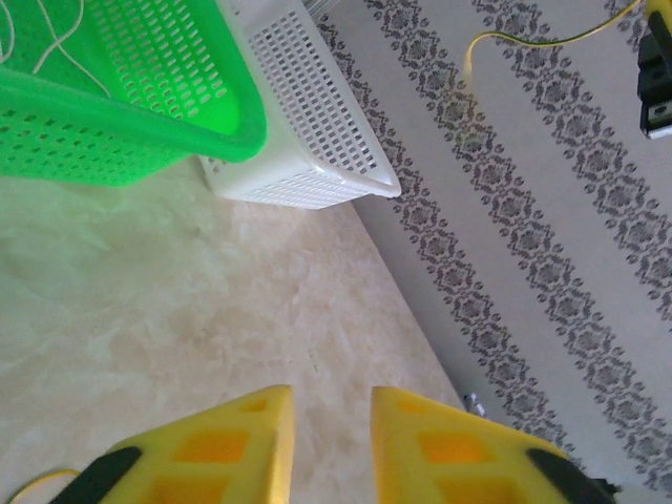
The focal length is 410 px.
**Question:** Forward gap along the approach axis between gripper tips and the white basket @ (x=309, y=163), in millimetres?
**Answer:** 219 millimetres

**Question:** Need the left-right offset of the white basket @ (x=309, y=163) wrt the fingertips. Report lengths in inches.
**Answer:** 0.6 inches to the left

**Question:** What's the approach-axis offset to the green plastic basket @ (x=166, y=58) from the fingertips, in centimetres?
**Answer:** 25.3 centimetres

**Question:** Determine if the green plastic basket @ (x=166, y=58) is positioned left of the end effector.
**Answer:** yes

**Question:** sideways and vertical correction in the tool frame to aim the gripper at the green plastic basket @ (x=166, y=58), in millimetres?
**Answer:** 118 millimetres to the left, 70 millimetres up

